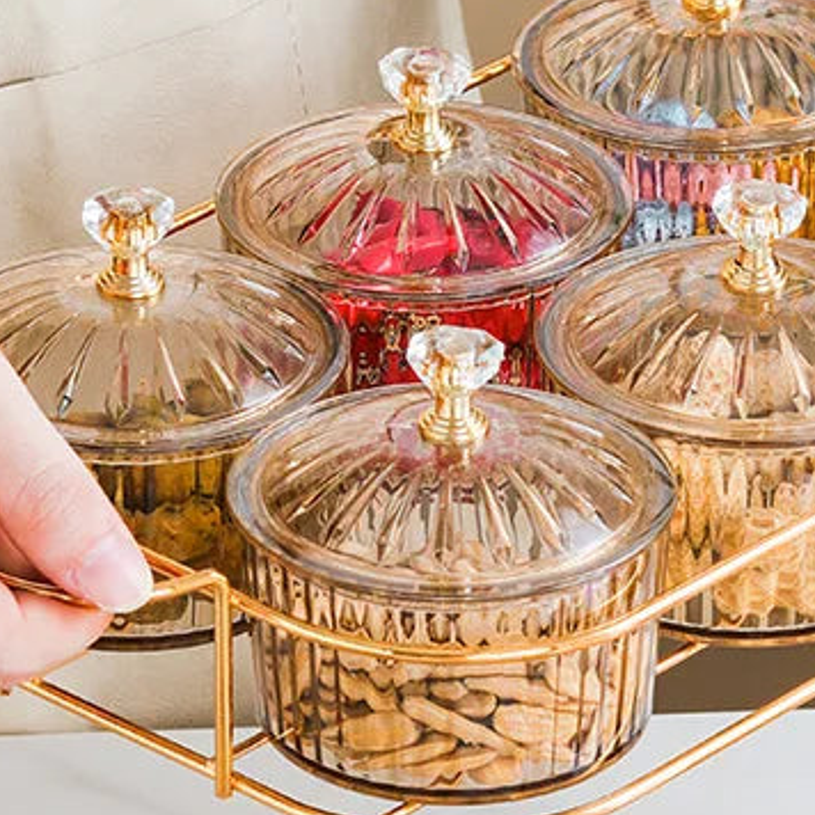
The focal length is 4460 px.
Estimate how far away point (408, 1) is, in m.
1.52
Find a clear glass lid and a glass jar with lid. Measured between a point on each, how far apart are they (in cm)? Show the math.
Clear glass lid: pixel (452, 486), depth ≈ 101.4 cm
Glass jar with lid: pixel (452, 580), depth ≈ 98.6 cm
Offset in the image plane ≈ 2.1 cm
Depth offset = 101.4 - 98.6 = 2.8 cm
Straight-line distance = √(offset in the image plane² + depth offset²) = √(2.1² + 2.8²) = 3.5 cm
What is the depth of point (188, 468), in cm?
106.1
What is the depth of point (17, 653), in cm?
98.5
